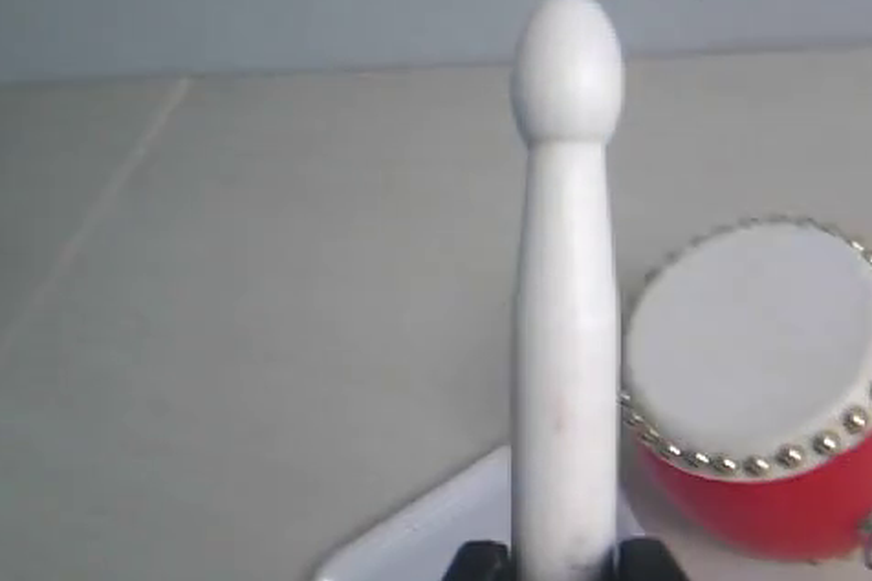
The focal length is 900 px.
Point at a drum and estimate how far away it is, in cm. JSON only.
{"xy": [786, 383], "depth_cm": 36.1}
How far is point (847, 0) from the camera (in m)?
0.548
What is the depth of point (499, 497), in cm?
50.8
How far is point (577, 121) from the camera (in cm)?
11.0
